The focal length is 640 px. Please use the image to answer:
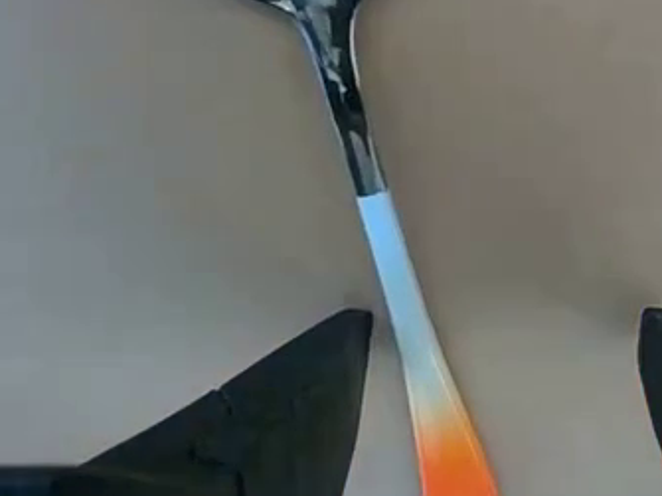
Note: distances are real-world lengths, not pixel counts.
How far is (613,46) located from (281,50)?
0.162 ft

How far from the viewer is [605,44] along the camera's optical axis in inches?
3.51

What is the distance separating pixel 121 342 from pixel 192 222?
0.126 feet

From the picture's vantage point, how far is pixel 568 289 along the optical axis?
0.401ft

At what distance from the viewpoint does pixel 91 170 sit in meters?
0.11

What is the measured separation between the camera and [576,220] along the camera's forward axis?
11.1 cm

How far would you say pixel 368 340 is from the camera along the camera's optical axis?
0.377 ft

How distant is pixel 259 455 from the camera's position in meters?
0.07

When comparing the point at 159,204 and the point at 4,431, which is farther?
the point at 4,431

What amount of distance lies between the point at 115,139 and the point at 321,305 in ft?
0.16

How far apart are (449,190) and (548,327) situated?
3.9 centimetres

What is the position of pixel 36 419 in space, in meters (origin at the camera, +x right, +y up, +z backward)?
(-0.067, -0.039, -0.163)

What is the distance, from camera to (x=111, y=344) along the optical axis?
0.469ft

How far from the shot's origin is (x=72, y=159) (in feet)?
0.37

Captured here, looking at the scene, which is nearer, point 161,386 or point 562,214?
point 562,214

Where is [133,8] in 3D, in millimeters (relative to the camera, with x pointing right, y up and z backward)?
(-27, 33, -94)

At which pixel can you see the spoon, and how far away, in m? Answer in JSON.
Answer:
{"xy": [380, 238], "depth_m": 0.111}
